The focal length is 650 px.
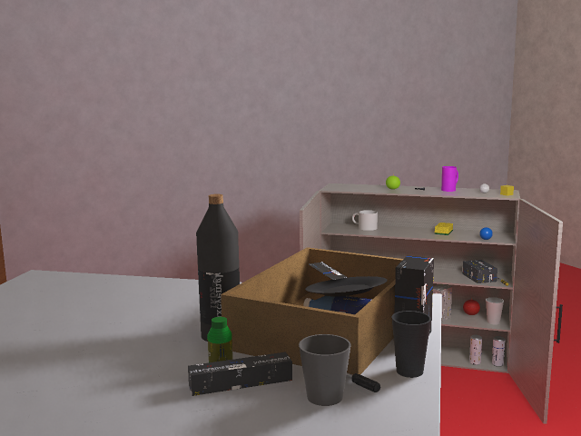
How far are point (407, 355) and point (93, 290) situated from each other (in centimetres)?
91.7

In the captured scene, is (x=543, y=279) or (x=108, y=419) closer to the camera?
(x=108, y=419)

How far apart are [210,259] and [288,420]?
40.2cm

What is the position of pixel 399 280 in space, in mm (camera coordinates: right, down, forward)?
(224, 128, 1329)

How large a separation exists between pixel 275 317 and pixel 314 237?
1674 millimetres

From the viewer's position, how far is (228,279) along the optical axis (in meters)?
1.360

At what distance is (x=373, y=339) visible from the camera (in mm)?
1277

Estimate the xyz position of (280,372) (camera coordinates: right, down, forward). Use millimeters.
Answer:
(-19, 285, 1199)

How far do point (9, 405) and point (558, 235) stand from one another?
1942 mm

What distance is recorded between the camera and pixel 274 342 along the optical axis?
1288 millimetres

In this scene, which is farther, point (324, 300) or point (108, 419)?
point (324, 300)

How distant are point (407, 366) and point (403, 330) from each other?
74 millimetres

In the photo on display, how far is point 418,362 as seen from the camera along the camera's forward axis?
120.6cm

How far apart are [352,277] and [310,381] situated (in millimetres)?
479

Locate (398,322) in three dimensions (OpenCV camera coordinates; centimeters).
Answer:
(19.8, 19.2, 119.4)

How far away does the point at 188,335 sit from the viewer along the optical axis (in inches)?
56.14

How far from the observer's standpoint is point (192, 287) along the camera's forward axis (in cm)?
174.6

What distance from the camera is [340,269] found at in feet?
5.336

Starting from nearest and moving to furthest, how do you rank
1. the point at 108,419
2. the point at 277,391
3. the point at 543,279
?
the point at 108,419 → the point at 277,391 → the point at 543,279

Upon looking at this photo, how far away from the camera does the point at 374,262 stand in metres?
1.580

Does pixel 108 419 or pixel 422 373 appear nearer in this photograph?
pixel 108 419

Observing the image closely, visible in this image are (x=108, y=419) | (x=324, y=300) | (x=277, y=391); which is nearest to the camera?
(x=108, y=419)

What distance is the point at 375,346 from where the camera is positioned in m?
1.291
